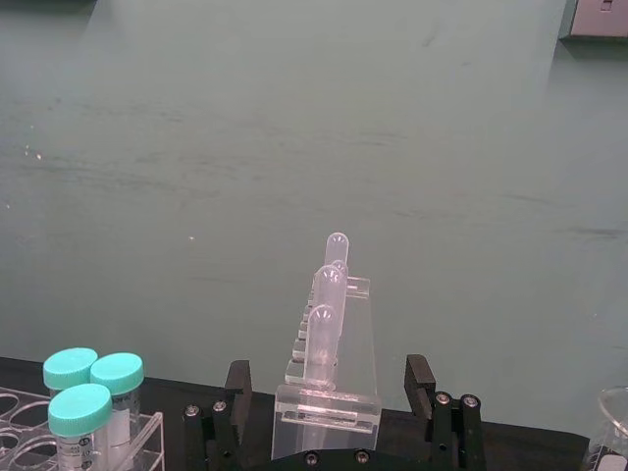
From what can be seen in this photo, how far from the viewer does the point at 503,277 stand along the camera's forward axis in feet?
2.441

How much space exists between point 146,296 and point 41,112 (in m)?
0.420

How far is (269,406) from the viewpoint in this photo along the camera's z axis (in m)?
0.424

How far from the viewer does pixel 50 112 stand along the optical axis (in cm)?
74.5

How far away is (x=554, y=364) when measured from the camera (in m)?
0.793

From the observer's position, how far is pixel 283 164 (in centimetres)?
72.8

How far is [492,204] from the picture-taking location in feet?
2.315

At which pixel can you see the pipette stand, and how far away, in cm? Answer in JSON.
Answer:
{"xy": [329, 406], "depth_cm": 16.3}

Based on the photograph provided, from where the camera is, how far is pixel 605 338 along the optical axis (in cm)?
76.1

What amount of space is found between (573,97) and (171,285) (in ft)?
2.747

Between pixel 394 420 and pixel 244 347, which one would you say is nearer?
pixel 394 420

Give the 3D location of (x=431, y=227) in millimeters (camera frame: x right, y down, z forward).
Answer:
(225, -18, 732)

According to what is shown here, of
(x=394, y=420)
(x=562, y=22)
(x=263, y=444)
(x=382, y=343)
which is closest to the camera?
(x=263, y=444)

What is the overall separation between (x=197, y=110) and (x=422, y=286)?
0.549 m

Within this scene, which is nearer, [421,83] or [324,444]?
[324,444]

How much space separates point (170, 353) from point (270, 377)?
23.4cm

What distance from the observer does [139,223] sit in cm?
79.0

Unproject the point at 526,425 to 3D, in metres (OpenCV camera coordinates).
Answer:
(0.475, 0.420, 0.850)
